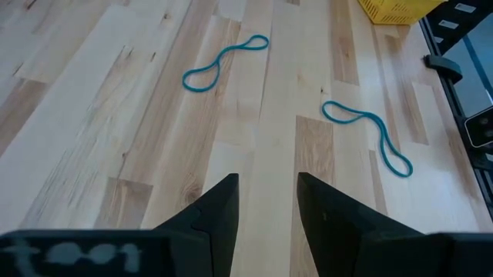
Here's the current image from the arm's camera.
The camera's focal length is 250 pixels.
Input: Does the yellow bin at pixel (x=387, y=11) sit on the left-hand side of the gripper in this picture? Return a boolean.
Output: False
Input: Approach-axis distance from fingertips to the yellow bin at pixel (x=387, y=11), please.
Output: 35.3 cm more.
